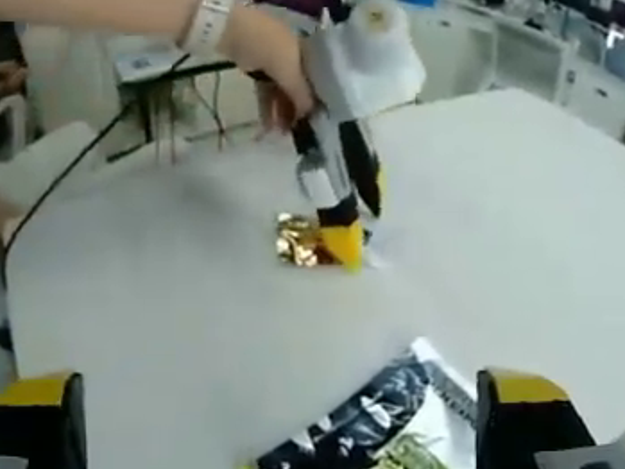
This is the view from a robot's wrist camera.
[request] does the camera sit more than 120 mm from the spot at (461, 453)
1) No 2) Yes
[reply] 2
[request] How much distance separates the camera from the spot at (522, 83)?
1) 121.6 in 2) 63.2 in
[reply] 2
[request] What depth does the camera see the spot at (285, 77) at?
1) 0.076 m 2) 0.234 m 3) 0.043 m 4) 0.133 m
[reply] 2
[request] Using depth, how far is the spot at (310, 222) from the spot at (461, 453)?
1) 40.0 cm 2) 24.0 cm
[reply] 2
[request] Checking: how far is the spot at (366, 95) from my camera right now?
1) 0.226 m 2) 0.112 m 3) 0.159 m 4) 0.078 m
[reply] 1
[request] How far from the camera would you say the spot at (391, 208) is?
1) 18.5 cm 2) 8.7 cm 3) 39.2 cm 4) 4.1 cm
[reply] 3
